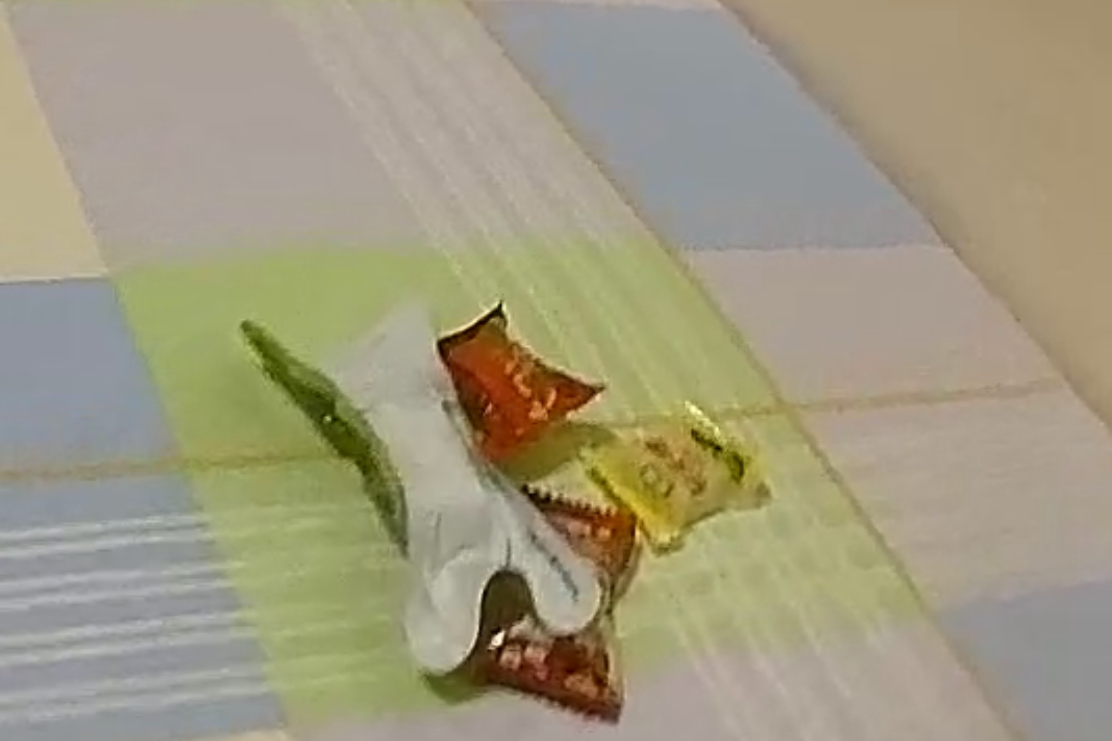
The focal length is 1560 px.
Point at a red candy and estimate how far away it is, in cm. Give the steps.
Pixel: (517, 396)
Endpoints: (475, 322), (550, 430)
Size in the image = sqrt((550 - 475)^2 + (430 - 322)^2) = 131 px
Real size ≈ 3.5 cm
Distance from the camera = focal length * real size / size in the image = 1560 * 3.5 / 131 = 41.7 cm
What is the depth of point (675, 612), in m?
0.37
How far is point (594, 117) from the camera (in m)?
0.53
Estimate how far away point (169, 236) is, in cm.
43.4
